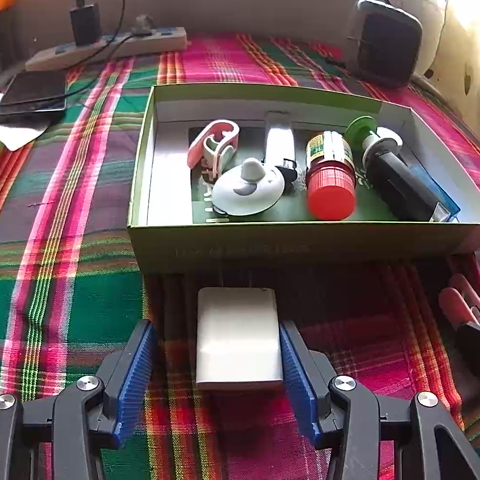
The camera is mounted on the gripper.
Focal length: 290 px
Suppose the phone was accidentally set down in the red-capped bottle @ (330, 171)'s spot. To return it, should it go left or right in this view?
Left
From the camera's view, does putting your hand on the left side of the charger and pushing move the charger toward the white rectangular block @ (238, 339)?
Yes
To slide the red-capped bottle @ (330, 171) to the horizontal centre of the photo, which way should it move, left or right?
Left
When the white rectangular block @ (238, 339) is pulled away from the phone, which side of the white rectangular block @ (238, 339) goes first, right or left?
Right
Suppose we store range-from-camera for the phone and the red-capped bottle @ (330, 171). Which gets the minimum of the two ranges, the red-capped bottle @ (330, 171) or the phone?
The red-capped bottle
